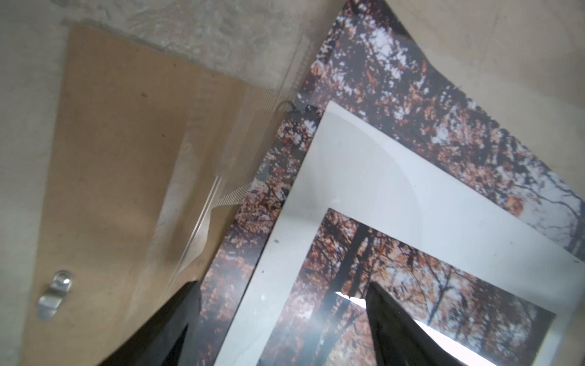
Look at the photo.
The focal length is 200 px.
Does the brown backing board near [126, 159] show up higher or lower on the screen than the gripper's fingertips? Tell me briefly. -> The brown backing board near [126, 159] is higher in the picture.
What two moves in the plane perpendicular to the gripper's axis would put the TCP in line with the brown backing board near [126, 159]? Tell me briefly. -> Go 73 millimeters to the left and 51 millimeters up.
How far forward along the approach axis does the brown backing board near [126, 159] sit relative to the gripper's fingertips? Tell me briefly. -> Roughly 30 millimeters ahead of the tips.
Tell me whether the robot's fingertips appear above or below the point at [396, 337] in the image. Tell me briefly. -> The robot's fingertips appear above the point at [396, 337] in the image.
